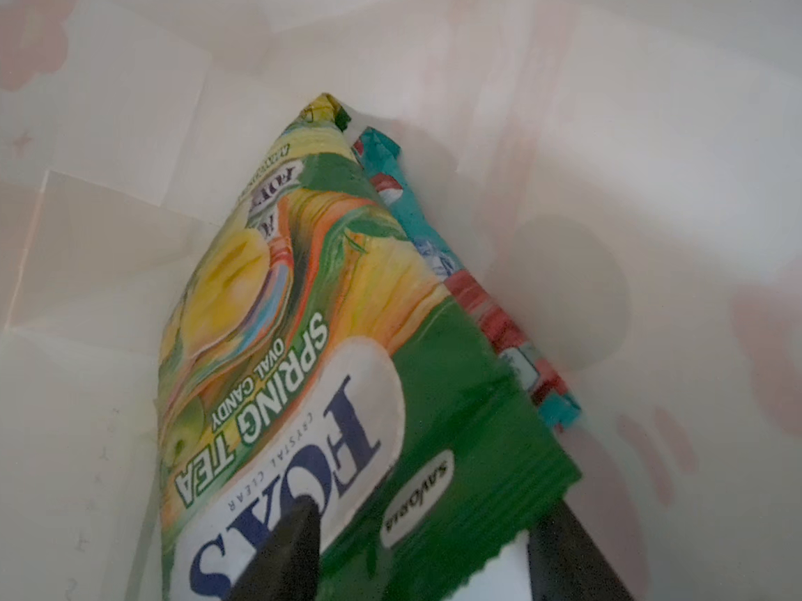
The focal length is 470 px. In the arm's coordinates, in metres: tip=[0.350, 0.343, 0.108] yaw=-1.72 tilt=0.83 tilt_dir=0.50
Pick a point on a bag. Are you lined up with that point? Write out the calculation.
Bag: at (375, 149)
Where the gripper would land, going straight down: (417, 521)
Error right in the picture ≈ -0.061 m
Error up in the picture ≈ 0.105 m
Picture right, in the arm's axes = (cos(yaw), sin(yaw)) = (cos(-1.72), sin(-1.72)) = (-0.149, -0.989)
Picture up, in the arm's axes = (-sin(yaw), cos(yaw)) = (0.989, -0.149)
Move = error right × picture right + error up × picture up = -0.061 × (-0.149, -0.989) + 0.105 × (0.989, -0.149) = (0.113, 0.045) m
New position = tip + move = (0.350, 0.343) + (0.113, 0.045) = (0.463, 0.388) m
Distance to move = √(0.113² + 0.045²) = 0.122 m
Lined up (within 0.02 m)? 0.122 ≥ 0.02, so no
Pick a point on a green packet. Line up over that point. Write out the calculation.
Green packet: at (338, 390)
Where the gripper would land, going straight down: (417, 521)
Error right in the picture ≈ -0.026 m
Error up in the picture ≈ 0.022 m
Picture right, in the arm's axes = (cos(yaw), sin(yaw)) = (cos(-1.72), sin(-1.72)) = (-0.149, -0.989)
Picture up, in the arm's axes = (-sin(yaw), cos(yaw)) = (0.989, -0.149)
Move = error right × picture right + error up × picture up = -0.026 × (-0.149, -0.989) + 0.022 × (0.989, -0.149) = (0.026, 0.022) m
New position = tip + move = (0.350, 0.343) + (0.026, 0.022) = (0.376, 0.365) m
Distance to move = √(0.026² + 0.022²) = 0.034 m
Lined up before the move (within 0.02 m)? 0.034 ≥ 0.02, so no
